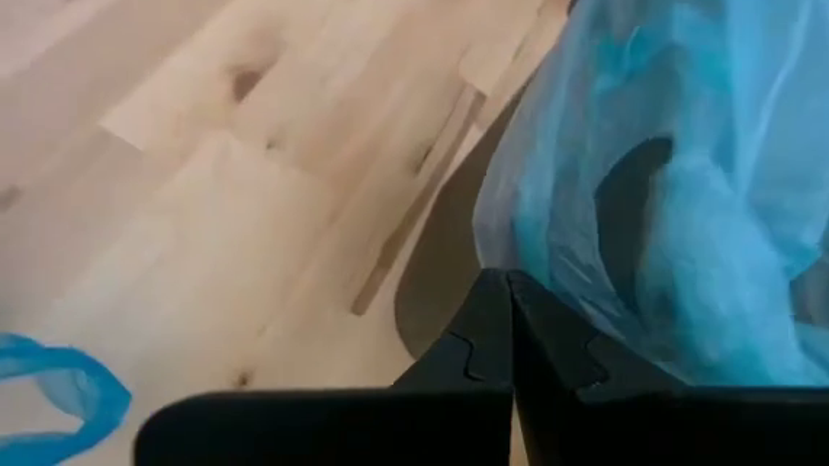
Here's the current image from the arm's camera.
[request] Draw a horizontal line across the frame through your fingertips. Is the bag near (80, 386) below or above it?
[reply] The bag near (80, 386) appears below the fingertips in the frame.
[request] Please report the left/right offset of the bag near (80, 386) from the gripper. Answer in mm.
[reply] Looks like 166 millimeters left.
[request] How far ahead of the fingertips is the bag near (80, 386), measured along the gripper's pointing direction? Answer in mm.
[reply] Around 54 millimeters forward.
